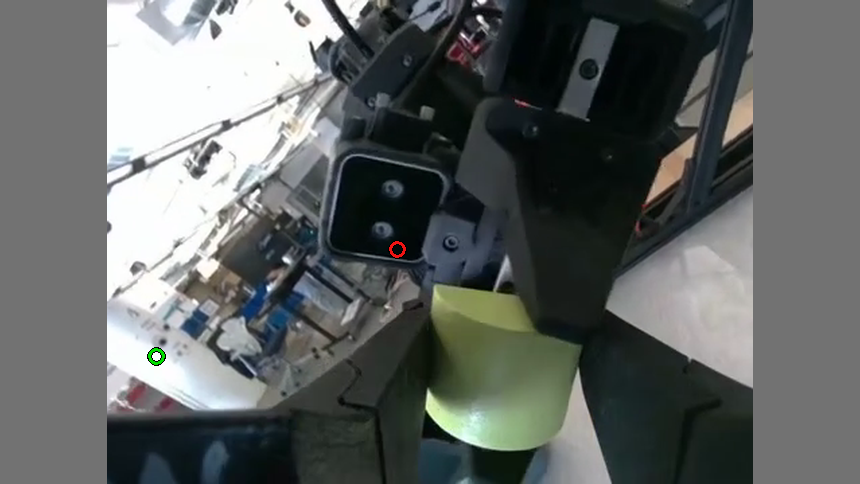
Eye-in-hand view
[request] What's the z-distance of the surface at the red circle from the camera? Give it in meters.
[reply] Somewhere near 0.18 meters.
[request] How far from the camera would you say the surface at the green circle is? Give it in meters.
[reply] The camera is 4.68 meters from the surface at the green circle.
